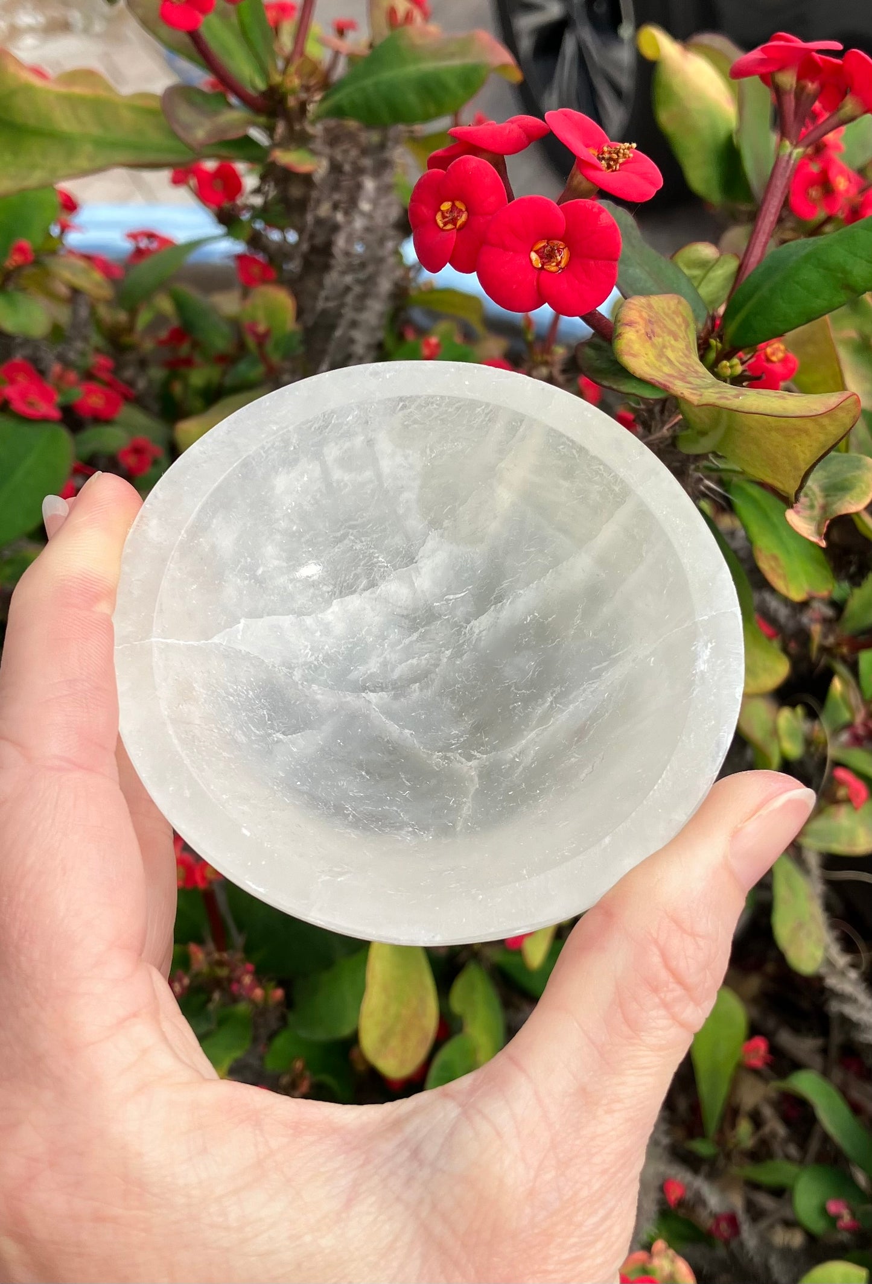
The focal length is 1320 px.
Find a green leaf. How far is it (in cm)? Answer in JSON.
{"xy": [727, 407], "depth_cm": 20.1}
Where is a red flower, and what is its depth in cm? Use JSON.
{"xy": [550, 254], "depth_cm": 21.5}
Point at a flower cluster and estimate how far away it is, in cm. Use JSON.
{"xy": [529, 225], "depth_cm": 21.1}
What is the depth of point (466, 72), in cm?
29.3
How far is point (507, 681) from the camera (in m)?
0.252
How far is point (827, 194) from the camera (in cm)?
27.9
